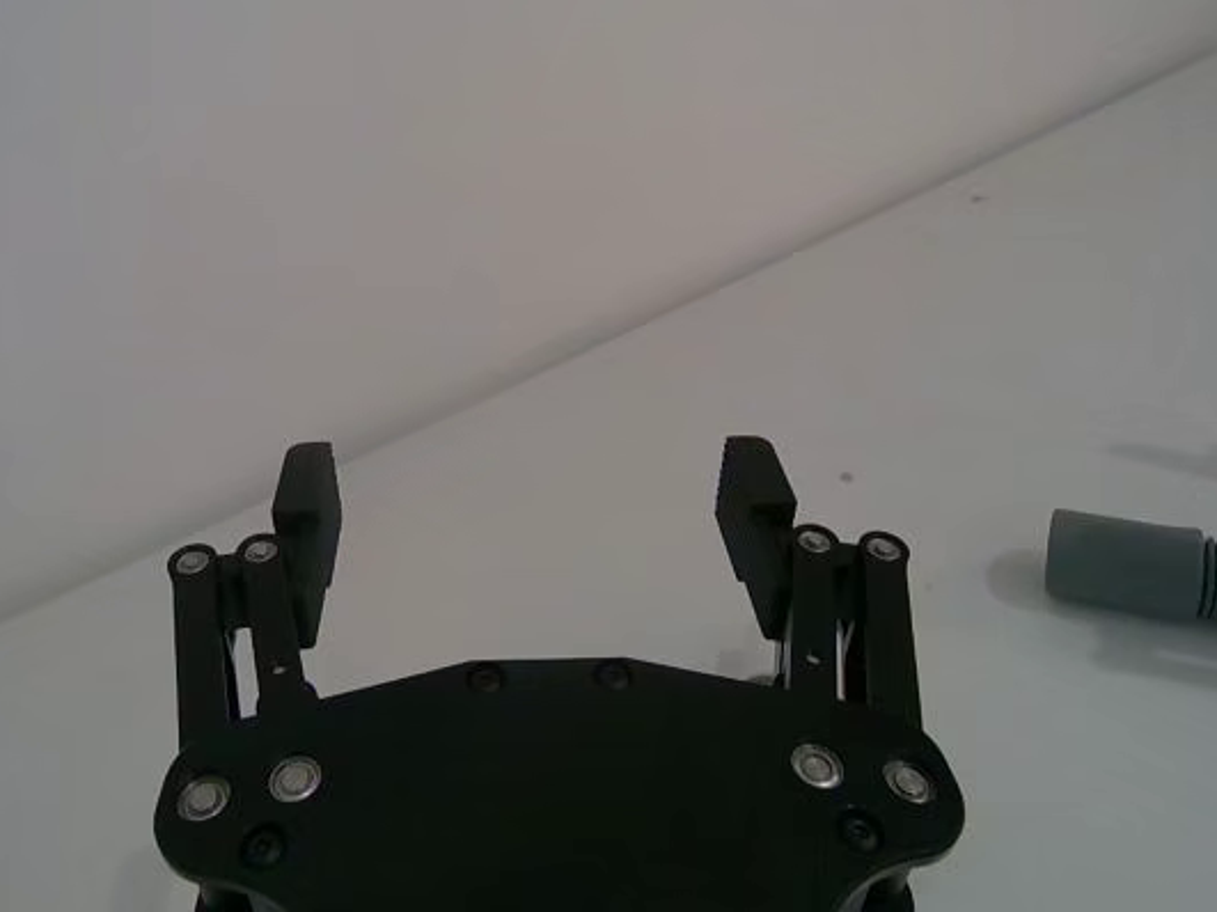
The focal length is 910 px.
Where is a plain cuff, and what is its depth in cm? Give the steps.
Location: (1119, 564)
Edge pixels: (1119, 607), (1133, 521)
Size in the image = sqrt((1133 - 1119)**2 + (607 - 521)**2) = 87 px
Real size ~ 2.7 cm
Distance from the camera = focal length * real size / size in the image = 910 * 2.7 / 87 = 28.2 cm
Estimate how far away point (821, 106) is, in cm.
49.9
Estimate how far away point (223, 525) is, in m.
0.369
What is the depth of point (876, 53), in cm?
50.8
